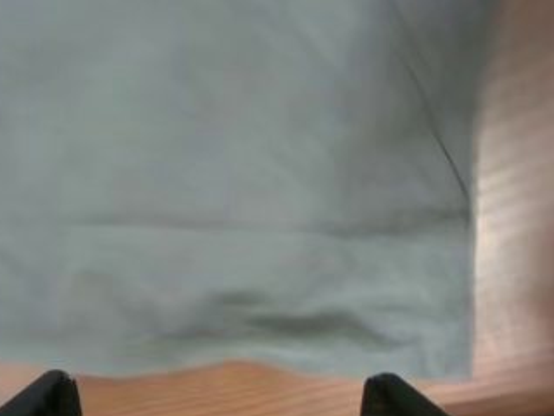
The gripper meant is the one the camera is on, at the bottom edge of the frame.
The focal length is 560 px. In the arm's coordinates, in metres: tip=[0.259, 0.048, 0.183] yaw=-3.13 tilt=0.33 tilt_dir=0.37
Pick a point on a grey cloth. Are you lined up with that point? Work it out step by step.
Grey cloth: pixel (103, 127)
Spot straight below the gripper: (349, 65)
Offset right in the picture ≈ -0.130 m
Offset up in the picture ≈ -0.049 m
Picture right, in the arm's axes = (cos(yaw), sin(yaw)) = (cos(-3.13), sin(-3.13)) = (-1.000, -0.012)
Picture up, in the arm's axes = (-sin(yaw), cos(yaw)) = (0.012, -1.000)
Move = offset right * picture right + offset up * picture up = -0.130 * (-1.000, -0.012) + (-0.049) * (0.012, -1.000) = (0.129, 0.051) m
New position = tip + move = (0.259, 0.048) + (0.129, 0.051) = (0.388, 0.099) m
Length of the move = sqrt(0.129^2 + 0.051^2) = 0.139 m
Lined up (within 0.02 m)? 0.139 >= 0.02, so no
